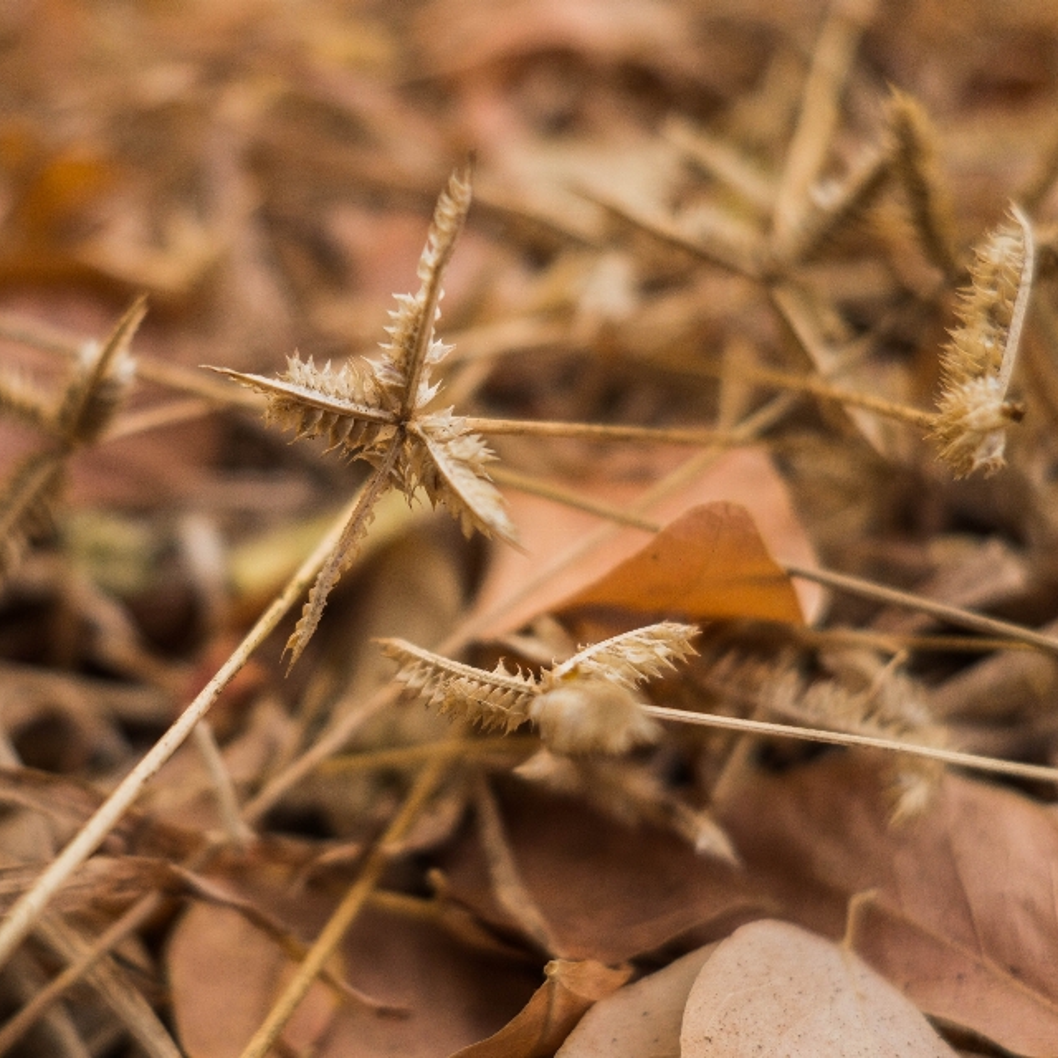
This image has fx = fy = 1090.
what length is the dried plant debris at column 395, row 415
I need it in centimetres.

3.2cm

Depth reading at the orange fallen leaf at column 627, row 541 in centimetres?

8.6cm

